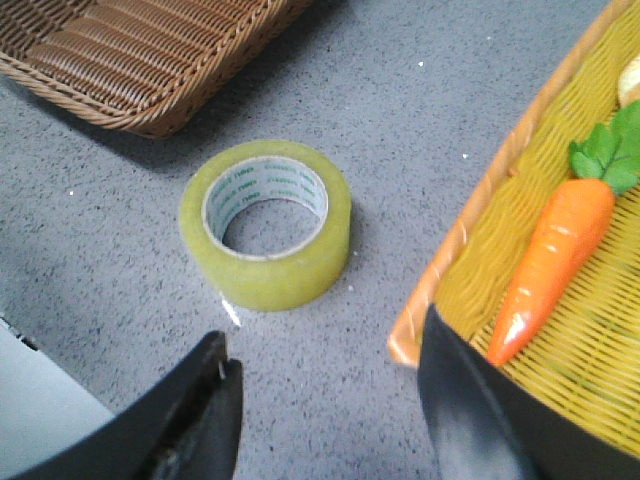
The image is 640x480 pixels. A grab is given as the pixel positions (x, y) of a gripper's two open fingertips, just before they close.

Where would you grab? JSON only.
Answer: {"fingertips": [[304, 221], [362, 207]]}

